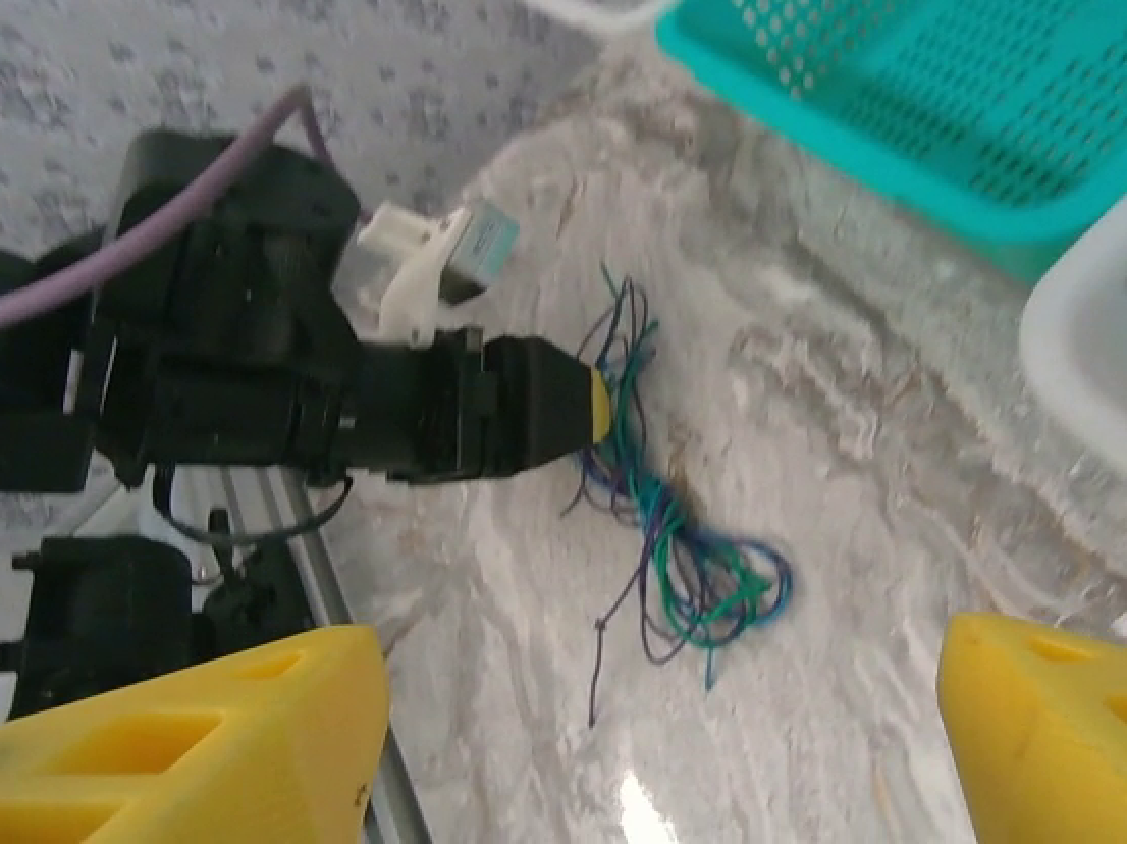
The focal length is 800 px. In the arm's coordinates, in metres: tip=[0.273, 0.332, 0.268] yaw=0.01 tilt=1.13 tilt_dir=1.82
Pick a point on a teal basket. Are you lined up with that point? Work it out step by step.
Teal basket: at (991, 39)
Going straight down, the gripper lands at: (990, 829)
Offset right in the image ≈ 0.097 m
Offset up in the image ≈ 0.365 m
Image right, in the arm's axes = (cos(yaw), sin(yaw)) = (cos(0.01), sin(0.01)) = (1.000, 0.010)
Image up, in the arm's axes = (-sin(yaw), cos(yaw)) = (-0.010, 1.000)
Move = offset right × image right + offset up × image up = 0.097 × (1.000, 0.010) + 0.365 × (-0.010, 1.000) = (0.093, 0.366) m
Goal = tip + move = (0.273, 0.332) + (0.093, 0.366) = (0.366, 0.698) m
Distance to move = √(0.093² + 0.366²) = 0.378 m
Lined up (within 0.02 m)? 0.378 ≥ 0.02, so no
